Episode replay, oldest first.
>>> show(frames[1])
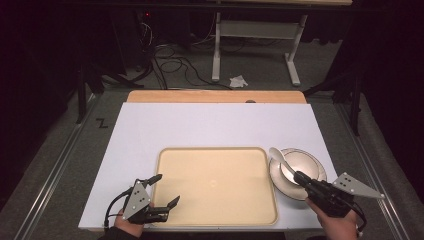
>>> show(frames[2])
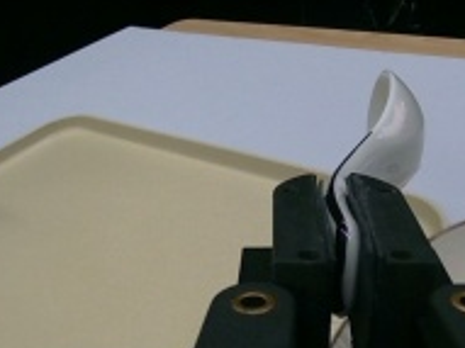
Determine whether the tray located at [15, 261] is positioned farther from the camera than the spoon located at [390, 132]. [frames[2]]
yep
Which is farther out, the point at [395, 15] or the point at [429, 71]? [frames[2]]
the point at [395, 15]
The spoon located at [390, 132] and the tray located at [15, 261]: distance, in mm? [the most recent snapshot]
287 millimeters
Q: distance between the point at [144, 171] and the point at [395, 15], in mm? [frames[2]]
1705 millimeters
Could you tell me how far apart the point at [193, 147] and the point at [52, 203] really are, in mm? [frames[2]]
111 millimeters
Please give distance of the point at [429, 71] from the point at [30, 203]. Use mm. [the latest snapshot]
350 millimeters
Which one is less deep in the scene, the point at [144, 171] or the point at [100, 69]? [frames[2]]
the point at [144, 171]
